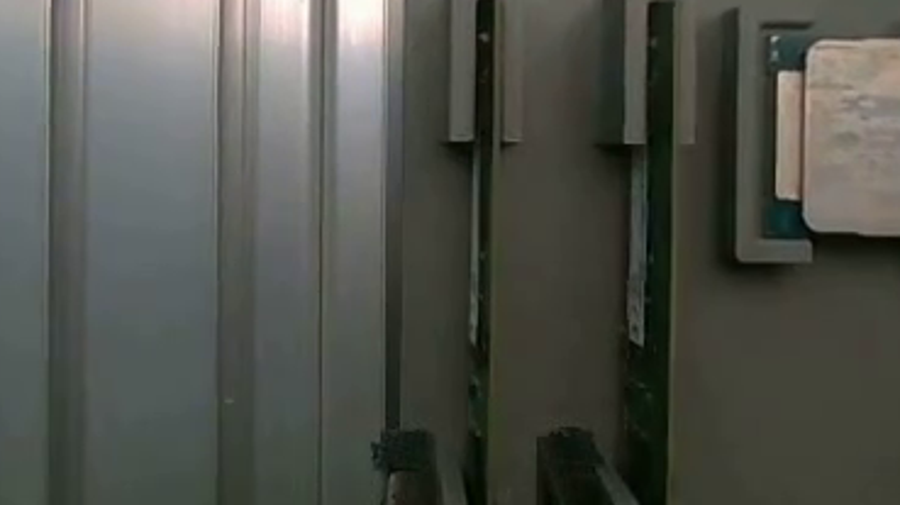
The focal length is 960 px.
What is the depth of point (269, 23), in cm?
22.9
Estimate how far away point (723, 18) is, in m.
0.222
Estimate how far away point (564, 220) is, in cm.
22.2
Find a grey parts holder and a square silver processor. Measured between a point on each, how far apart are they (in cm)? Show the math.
Grey parts holder: at (864, 391), depth ≈ 22.3 cm
Square silver processor: at (898, 111), depth ≈ 21.1 cm
Difference across the image ≈ 6.5 cm
Depth difference = 22.3 - 21.1 = 1.2 cm
Total distance = √(difference across the image² + depth difference²) = √(6.5² + 1.2²) = 6.6 cm
